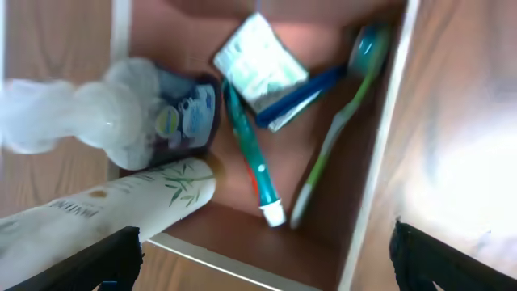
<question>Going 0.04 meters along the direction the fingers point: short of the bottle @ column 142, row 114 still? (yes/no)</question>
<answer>Yes.</answer>
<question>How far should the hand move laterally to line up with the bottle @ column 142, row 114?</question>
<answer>Something like 2.9 inches left.</answer>
